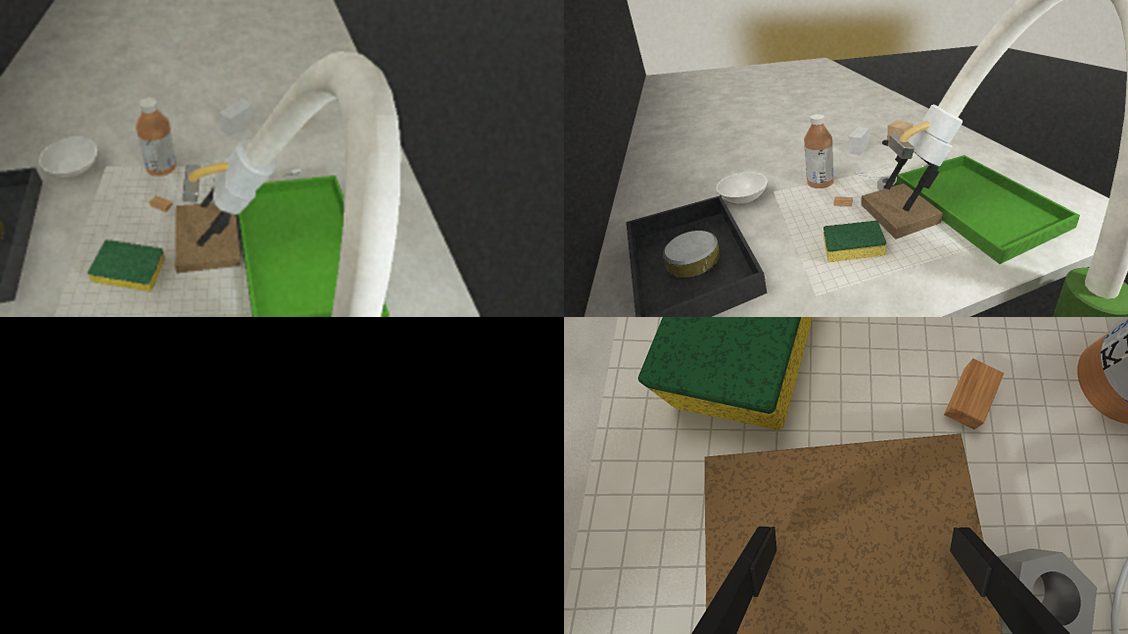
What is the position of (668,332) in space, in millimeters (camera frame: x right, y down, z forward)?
(-88, -70, 123)

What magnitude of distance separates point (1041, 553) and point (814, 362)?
0.550ft

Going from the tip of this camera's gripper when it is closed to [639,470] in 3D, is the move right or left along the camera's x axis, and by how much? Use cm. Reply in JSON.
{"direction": "left", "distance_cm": 12.3}

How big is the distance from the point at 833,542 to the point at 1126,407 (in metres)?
0.194

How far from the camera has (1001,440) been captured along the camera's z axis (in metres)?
0.155

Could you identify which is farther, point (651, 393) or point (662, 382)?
point (651, 393)

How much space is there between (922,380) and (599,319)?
205 millimetres

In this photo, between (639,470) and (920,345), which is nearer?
(639,470)

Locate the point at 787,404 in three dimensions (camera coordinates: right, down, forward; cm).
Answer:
(-3.4, -4.1, 14.4)

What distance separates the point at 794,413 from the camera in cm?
15.0

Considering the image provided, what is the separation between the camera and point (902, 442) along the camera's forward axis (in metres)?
0.124

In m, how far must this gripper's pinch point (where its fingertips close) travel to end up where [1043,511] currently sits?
0.119

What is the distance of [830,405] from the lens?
153mm

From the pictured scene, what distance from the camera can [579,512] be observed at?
13.3 cm

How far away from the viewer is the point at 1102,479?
0.155 metres

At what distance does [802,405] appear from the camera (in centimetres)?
15.2

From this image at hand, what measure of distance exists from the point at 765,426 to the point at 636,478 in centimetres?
7.5

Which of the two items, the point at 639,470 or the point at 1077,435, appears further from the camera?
the point at 1077,435

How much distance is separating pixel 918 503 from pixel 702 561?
116 mm

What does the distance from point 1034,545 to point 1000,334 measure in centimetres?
13.9

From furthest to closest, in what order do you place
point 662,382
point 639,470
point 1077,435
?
point 1077,435 → point 639,470 → point 662,382

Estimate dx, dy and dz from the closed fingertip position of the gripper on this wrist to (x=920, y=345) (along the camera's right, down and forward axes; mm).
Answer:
(42, -112, 61)

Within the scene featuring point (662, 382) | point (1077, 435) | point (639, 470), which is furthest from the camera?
point (1077, 435)

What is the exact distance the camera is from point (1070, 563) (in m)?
0.123

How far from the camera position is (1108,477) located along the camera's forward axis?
155 millimetres

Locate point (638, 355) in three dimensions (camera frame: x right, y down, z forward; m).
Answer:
(-0.126, -0.073, 0.151)
